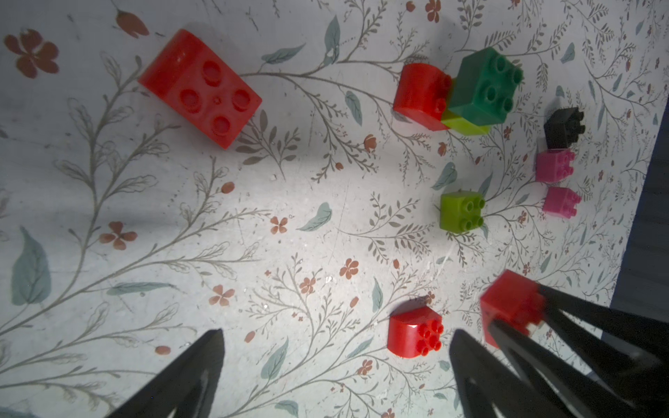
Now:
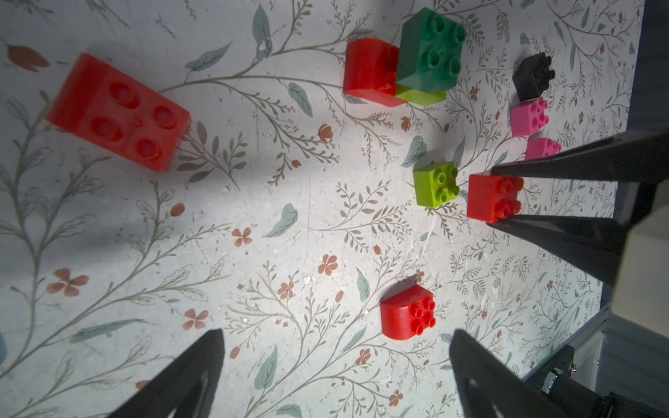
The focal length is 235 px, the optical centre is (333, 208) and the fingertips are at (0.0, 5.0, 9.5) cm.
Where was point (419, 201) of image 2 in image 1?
[442, 225]
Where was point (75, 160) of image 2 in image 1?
[150, 124]
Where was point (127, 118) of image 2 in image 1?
[209, 94]
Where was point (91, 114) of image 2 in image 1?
[181, 84]
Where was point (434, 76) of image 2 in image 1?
[486, 110]
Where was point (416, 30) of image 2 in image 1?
[477, 65]
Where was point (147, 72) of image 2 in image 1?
[228, 56]
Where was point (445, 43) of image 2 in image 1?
[501, 82]
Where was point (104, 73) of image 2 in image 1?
[200, 50]
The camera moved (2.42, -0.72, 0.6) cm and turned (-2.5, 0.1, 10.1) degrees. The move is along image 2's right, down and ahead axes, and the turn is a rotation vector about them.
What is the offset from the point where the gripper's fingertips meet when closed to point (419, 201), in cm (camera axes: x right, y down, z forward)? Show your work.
In image 1: (442, 225)
Lens distortion: small
Corrected for the turn = (442, 225) rotated by (2.5, -0.1, -10.1) degrees = (442, 195)
Disparity in x = 442 - 419 = 23 px
Pixels from centre = 442 - 333 = 109 px
Depth = (focal length * move right - pixels from centre * move ahead) / disparity = (235 * 2.42 - 109 * 0.6) / 23 = (568.7 - 65.4) / 23 = 503.3 / 23 = 21.9 cm
Right of the camera = (x - centre x) * depth / focal length = (419 - 333) * 21.9 / 235 = 8.0 cm
Down from the camera = (y - centre y) * depth / focal length = (201 - 208) * 21.9 / 235 = -0.7 cm
From the fingertips = (right, down, depth) - fingertips = (8.0, -0.7, 21.9) - (0.0, 5.0, 9.5) = (8.0, -5.7, 12.4) cm
Between the fingers? no
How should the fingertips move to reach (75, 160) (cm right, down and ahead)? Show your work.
In image 1: (150, 124)
Lens distortion: small
Corrected for the turn = (150, 124) rotated by (2.5, -0.1, -10.1) degrees = (134, 146)
Disparity in x = 134 - 75 = 59 px
Pixels from centre = 134 - 333 = -199 px
Depth = (focal length * move right - pixels from centre * move ahead) / disparity = (235 * 2.42 - (-199) * 0.6) / 59 = (568.7 - (-119.4)) / 59 = 688.1 / 59 = 11.7 cm
Right of the camera ~ -12.9 cm
Down from the camera ~ -2.2 cm
From the fingertips = (right, down, depth) - fingertips = (-12.9, -2.2, 11.7) - (0.0, 5.0, 9.5) = (-12.9, -7.2, 2.2) cm
Between the fingers? no
